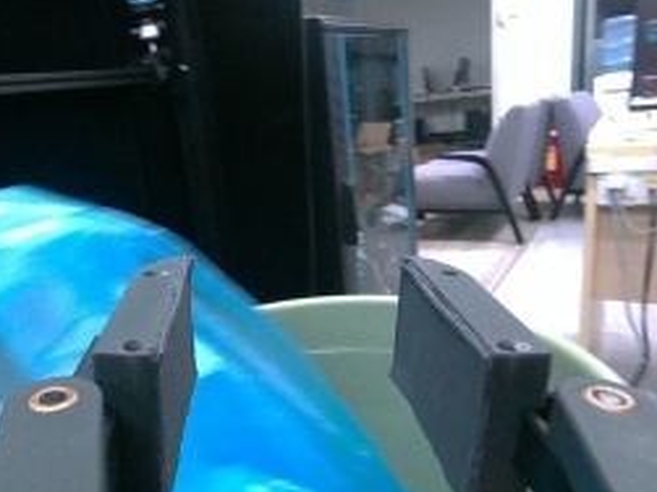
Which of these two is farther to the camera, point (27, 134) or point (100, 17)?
point (100, 17)

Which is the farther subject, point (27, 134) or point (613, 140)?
point (613, 140)

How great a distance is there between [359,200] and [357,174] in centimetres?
8.5

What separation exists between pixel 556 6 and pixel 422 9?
128.6 cm

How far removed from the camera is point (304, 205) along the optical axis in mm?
1549

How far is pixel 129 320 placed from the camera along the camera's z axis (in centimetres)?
7.8

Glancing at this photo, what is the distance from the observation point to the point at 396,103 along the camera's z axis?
207.6 centimetres

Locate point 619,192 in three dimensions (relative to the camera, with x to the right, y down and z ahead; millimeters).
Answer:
(722, -133, 1548)

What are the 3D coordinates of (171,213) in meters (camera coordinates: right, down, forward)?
(-0.441, -0.092, 1.556)

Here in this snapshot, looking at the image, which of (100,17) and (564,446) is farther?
(100,17)

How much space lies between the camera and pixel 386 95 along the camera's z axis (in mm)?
1992

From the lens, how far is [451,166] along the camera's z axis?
3455 millimetres

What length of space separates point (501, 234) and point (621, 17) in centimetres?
193.3

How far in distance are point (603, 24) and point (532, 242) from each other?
6.408 ft

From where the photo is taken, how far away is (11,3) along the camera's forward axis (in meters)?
1.14

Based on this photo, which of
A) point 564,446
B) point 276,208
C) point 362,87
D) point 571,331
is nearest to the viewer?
point 564,446

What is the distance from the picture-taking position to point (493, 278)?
9.350 ft

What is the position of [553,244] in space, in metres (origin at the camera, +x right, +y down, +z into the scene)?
(1.209, -0.003, 3.295)

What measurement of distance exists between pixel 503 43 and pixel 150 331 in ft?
15.77

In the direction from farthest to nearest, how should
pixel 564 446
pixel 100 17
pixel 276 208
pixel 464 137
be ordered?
pixel 464 137
pixel 276 208
pixel 100 17
pixel 564 446

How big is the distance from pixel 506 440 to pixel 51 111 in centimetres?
133.8

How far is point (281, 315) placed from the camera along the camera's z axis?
324 millimetres

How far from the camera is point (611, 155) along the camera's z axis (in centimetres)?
153.6
